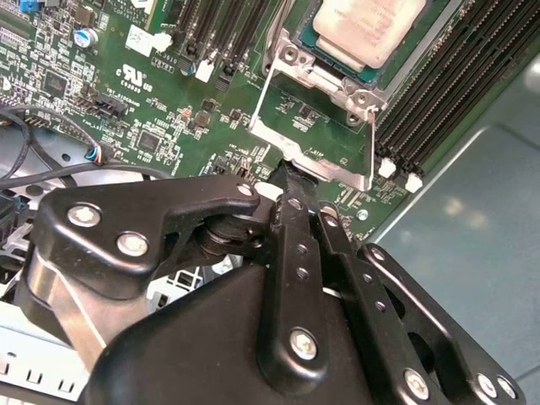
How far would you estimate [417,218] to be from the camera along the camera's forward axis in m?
0.212

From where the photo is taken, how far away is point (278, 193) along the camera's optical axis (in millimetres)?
136

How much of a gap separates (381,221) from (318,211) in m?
0.114

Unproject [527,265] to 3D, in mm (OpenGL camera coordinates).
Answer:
(184, -46, -234)

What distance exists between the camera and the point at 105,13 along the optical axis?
0.550 feet

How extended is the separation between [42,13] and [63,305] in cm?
17.2

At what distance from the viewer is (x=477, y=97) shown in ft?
0.600

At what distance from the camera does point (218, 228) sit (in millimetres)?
108

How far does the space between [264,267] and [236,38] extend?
0.132 m

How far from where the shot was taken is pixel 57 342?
18.4 centimetres

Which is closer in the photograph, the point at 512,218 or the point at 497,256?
the point at 512,218

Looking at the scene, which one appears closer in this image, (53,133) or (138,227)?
(138,227)

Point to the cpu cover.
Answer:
(325,164)

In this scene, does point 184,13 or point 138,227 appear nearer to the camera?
point 138,227

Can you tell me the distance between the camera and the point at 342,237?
12.0 centimetres

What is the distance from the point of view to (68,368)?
19.5 centimetres

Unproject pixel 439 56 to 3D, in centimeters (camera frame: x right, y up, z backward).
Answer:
(8.9, 7.6, -17.3)

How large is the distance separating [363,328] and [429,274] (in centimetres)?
19.9
